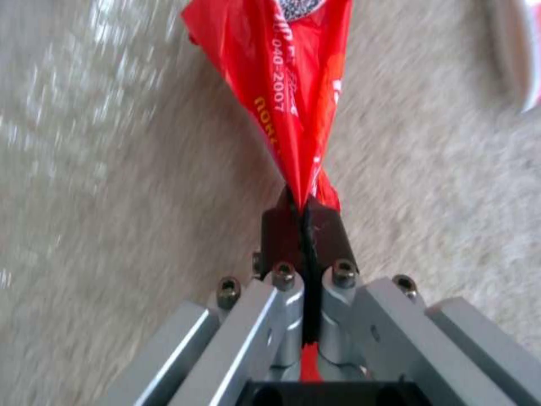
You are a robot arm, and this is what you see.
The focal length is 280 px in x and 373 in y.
The scene depth at the red snack wrapper at (282, 85) is 4.3 inches.
The camera sees the spot at (328, 21) at a depth of 4.6 inches.
Looking through the camera, the spot at (312, 251) is about 4.1 inches away.
Relative to the camera, the spot at (287, 89) sits at a depth of 4.3 inches.
From where the picture was taken, the spot at (450, 239) is about 6.7 inches away.
From the lens, the spot at (516, 132) is about 7.4 inches away.
